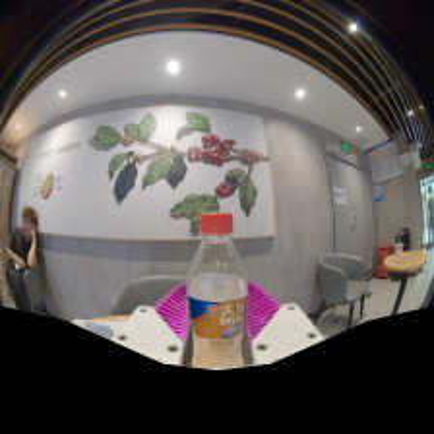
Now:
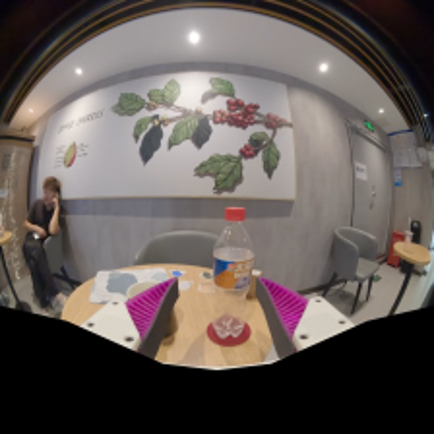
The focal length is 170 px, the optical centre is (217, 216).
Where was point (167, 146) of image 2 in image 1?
[142, 185]
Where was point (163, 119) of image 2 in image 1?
[138, 156]
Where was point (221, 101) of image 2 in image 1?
[197, 138]
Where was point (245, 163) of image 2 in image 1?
[221, 202]
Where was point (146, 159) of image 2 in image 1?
[120, 199]
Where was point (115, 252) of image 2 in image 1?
[92, 294]
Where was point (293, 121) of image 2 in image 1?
[269, 154]
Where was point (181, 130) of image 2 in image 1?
[155, 169]
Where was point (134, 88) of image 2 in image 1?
[112, 120]
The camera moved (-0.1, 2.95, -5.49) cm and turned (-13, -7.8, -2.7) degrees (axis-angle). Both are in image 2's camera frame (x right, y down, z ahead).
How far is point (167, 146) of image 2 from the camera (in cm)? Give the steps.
Same point in image 1: (142, 185)
Lens distortion: too large to triangulate
Depth by eye ≈ 123.1 cm
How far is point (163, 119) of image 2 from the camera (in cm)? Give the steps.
Same point in image 1: (138, 156)
Lens distortion: too large to triangulate
Depth by eye ≈ 119.3 cm
